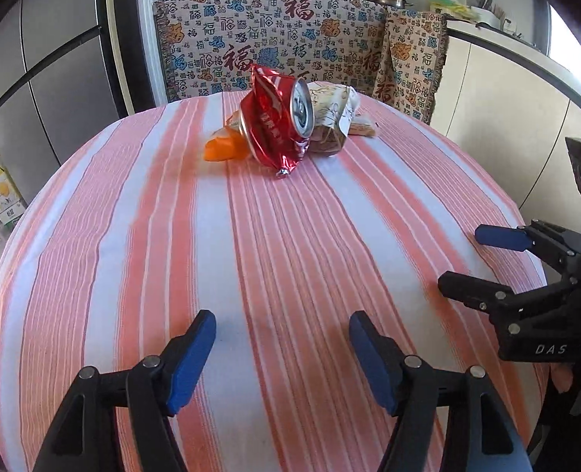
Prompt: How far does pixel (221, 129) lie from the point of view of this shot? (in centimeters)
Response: Somewhere near 18.4 cm.

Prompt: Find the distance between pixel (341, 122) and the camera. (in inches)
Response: Roughly 7.7 in.

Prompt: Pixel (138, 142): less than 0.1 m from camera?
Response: No

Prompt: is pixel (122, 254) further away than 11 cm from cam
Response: Yes

